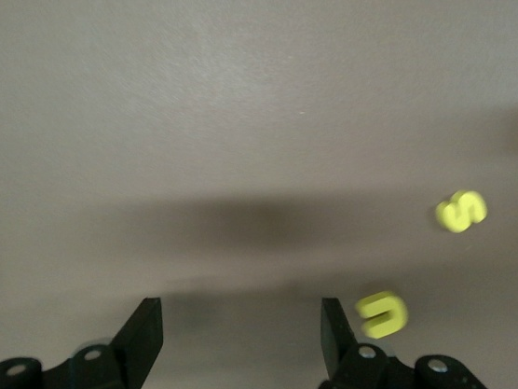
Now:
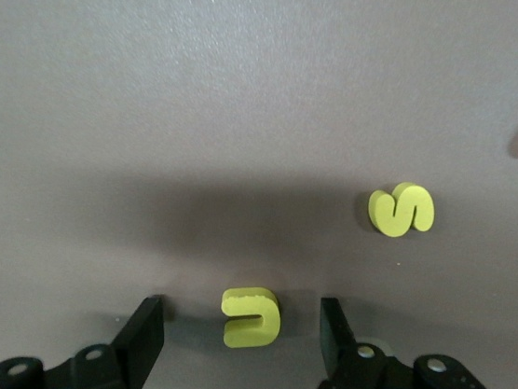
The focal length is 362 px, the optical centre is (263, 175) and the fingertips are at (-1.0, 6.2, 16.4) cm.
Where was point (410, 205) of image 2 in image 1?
[468, 206]
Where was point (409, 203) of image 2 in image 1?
[467, 205]
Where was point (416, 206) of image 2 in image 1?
[473, 206]
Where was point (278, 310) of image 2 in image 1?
[401, 303]
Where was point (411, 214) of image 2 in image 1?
[470, 212]
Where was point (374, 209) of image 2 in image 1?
[443, 216]
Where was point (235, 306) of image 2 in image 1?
[372, 309]
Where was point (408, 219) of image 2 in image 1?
[469, 216]
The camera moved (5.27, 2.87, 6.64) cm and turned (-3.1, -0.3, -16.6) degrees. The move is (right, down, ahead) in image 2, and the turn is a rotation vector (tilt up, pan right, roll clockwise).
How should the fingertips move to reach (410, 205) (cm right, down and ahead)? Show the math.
In image 1: (468, 206)
Lens distortion: small
Without the rotation = (468, 206) rotated by (3.1, 0.3, 16.6) degrees = (454, 244)
Disparity in x = 454 - 410 = 44 px
Pixels from centre = 454 - 263 = 191 px
Depth = (focal length * move right - pixels from centre * move ahead) / disparity = (362 * 5.27 - 191 * 6.64) / 44 = (1907.74 - 1268.24) / 44 = 639.5 / 44 = 14.5 cm
Right of the camera = (x - centre x) * depth / focal length = (410 - 263) * 14.5 / 362 = 5.9 cm
Down from the camera = (y - centre y) * depth / focal length = (205 - 175) * 14.5 / 362 = 1.2 cm
Offset = (right, down, depth) - fingertips = (5.9, 1.2, 14.5) - (-1.0, 6.2, 16.4) = (6.9, -5.0, -1.9) cm
If I closed now, would that point be between the fingertips? no
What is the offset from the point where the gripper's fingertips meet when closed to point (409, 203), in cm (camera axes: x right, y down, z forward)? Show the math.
In image 1: (467, 205)
Lens distortion: small
Without the rotation = (467, 205) rotated by (3.1, 0.3, 16.6) degrees = (454, 243)
Disparity in x = 454 - 409 = 45 px
Pixels from centre = 454 - 263 = 191 px
Depth = (focal length * move right - pixels from centre * move ahead) / disparity = (362 * 5.27 - 191 * 6.64) / 45 = (1907.74 - 1268.24) / 45 = 639.5 / 45 = 14.2 cm
Right of the camera = (x - centre x) * depth / focal length = (409 - 263) * 14.2 / 362 = 5.7 cm
Down from the camera = (y - centre y) * depth / focal length = (203 - 175) * 14.2 / 362 = 1.1 cm
Offset = (right, down, depth) - fingertips = (5.7, 1.1, 14.2) - (-1.0, 6.2, 16.4) = (6.7, -5.1, -2.2) cm
If I closed now, would that point be between the fingertips? no
